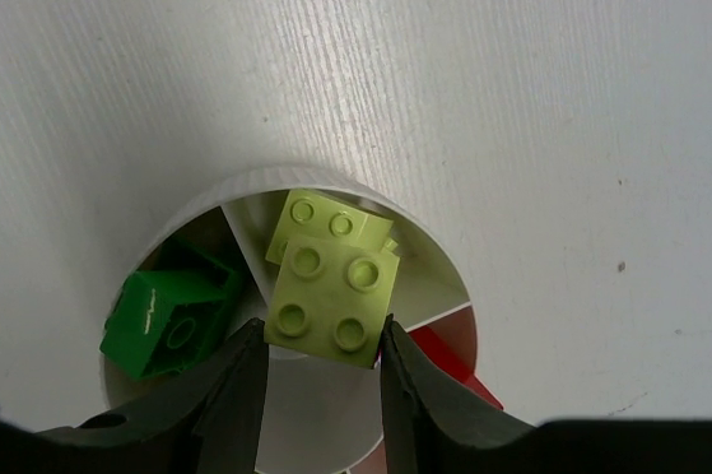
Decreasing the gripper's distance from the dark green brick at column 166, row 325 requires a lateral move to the left.
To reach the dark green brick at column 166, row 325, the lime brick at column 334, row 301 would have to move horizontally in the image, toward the left.
